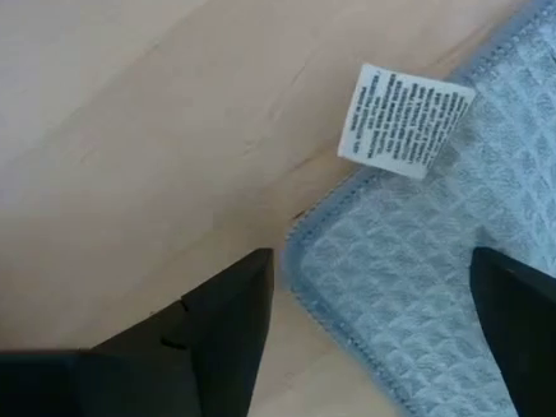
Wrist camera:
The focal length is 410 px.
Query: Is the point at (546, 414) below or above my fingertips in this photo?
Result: Below.
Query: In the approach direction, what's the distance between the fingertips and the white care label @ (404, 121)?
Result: About 0.005 m.
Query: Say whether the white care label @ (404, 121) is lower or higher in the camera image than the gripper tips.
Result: Higher.
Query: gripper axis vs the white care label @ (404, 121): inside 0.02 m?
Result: No.
